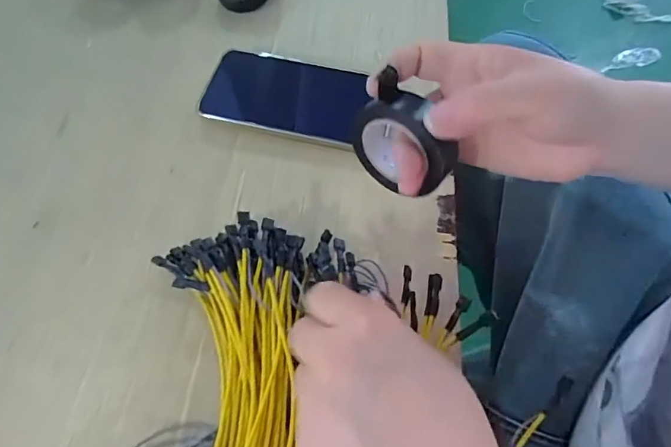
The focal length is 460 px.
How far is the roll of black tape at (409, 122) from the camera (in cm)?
26.8
